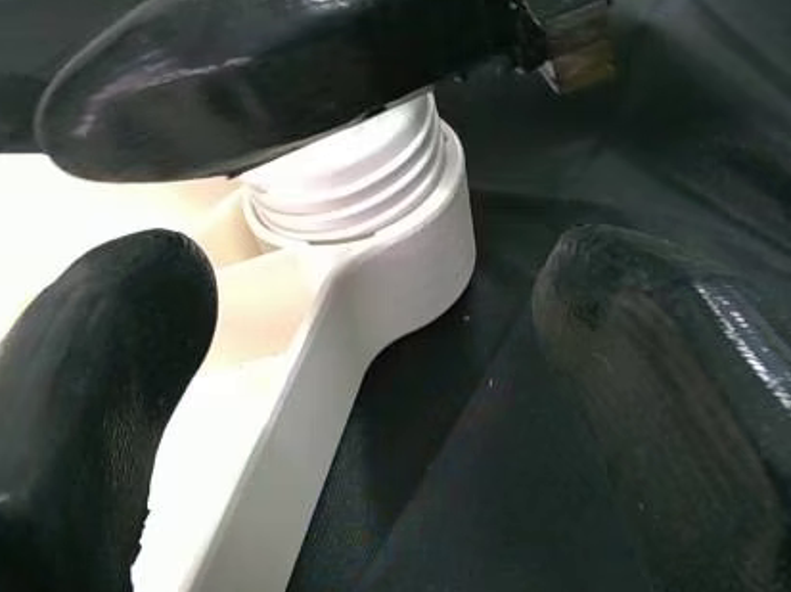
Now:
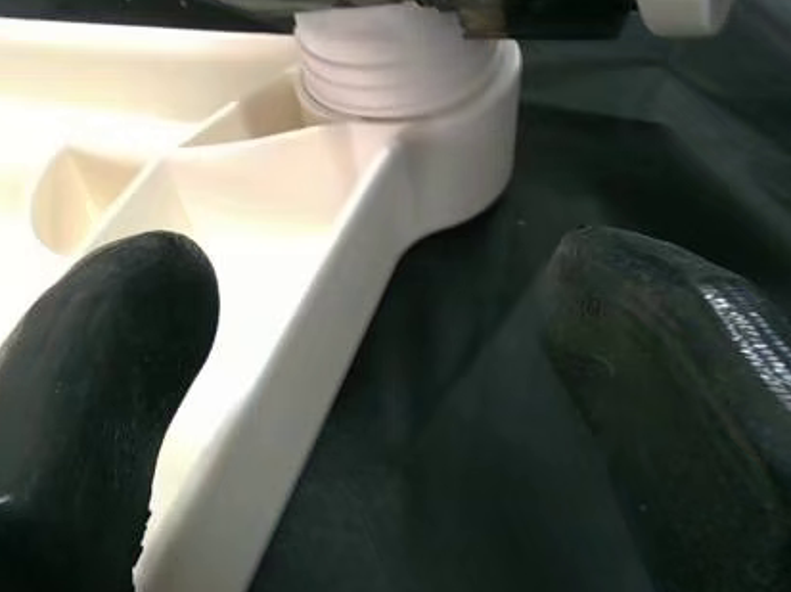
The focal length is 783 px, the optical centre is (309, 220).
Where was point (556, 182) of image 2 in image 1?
[499, 273]
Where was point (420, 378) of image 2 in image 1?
[379, 491]
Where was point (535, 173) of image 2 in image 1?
[479, 265]
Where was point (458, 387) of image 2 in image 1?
[415, 498]
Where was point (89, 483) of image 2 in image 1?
on the gripper
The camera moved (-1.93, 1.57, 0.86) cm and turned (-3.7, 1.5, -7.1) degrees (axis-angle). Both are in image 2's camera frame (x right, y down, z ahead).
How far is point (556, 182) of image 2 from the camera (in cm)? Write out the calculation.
Match in image 1: (499, 273)
Lens distortion: small
With the camera's turn undone = (499, 273) rotated by (3.7, -1.5, 7.1) degrees = (472, 244)
Parallax in x = 472 - 556 = -84 px
Pixels from centre = 472 - 309 = 163 px
Depth = (focal length * move right - pixels from centre * move ahead) / parallax = (783 * (-1.93) - 163 * 0.86) / (-84) = (-1511.19 - 140.18) / (-84) = -1651.37 / (-84) = 19.7 cm
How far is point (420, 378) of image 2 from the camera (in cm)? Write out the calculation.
Match in image 1: (379, 491)
Lens distortion: small
With the camera's turn undone = (379, 491) rotated by (3.7, -1.5, 7.1) degrees = (327, 440)
Parallax in x = 327 - 420 = -93 px
Pixels from centre = 327 - 309 = 18 px
Depth = (focal length * move right - pixels from centre * move ahead) / parallax = (783 * (-1.93) - 18 * 0.86) / (-93) = (-1511.19 - 15.48) / (-93) = -1526.67 / (-93) = 16.4 cm
